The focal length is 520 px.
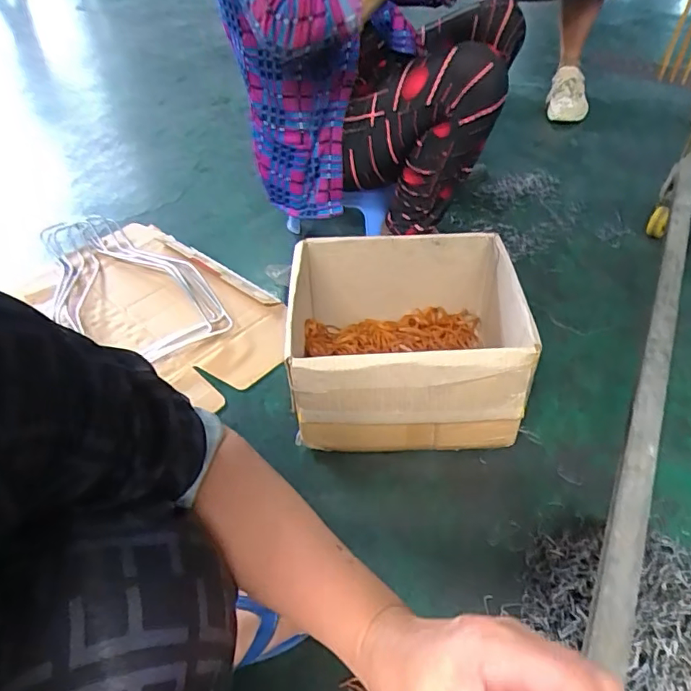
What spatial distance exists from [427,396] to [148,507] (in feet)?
1.414

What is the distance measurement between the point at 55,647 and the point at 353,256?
0.685 meters

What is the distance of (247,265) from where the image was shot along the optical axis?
3.817 feet

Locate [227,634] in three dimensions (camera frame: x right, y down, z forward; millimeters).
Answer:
(-62, 151, 274)

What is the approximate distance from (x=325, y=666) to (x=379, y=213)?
30.84 inches

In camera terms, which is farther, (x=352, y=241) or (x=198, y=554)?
(x=352, y=241)

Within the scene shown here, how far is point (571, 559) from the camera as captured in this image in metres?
0.589

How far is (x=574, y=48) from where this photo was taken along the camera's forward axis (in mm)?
1466

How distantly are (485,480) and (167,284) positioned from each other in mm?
720

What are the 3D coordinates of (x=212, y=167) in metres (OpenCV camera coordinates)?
(-0.357, -0.477, 1.407)

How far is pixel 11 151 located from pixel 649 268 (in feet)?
5.393

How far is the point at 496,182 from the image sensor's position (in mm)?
1290

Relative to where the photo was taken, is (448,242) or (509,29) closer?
(448,242)

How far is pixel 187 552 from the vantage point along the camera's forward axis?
0.889ft

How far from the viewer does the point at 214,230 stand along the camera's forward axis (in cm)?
124.2

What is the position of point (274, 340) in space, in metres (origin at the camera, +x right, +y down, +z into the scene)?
(-0.124, -0.008, 0.914)

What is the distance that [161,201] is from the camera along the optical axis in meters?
1.357

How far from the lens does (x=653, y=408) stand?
63.5cm

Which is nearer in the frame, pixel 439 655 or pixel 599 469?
pixel 439 655

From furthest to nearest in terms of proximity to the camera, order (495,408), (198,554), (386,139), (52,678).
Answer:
(386,139) → (495,408) → (198,554) → (52,678)

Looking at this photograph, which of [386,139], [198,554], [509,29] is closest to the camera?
[198,554]

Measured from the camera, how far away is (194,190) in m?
1.337

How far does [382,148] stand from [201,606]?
0.816 meters
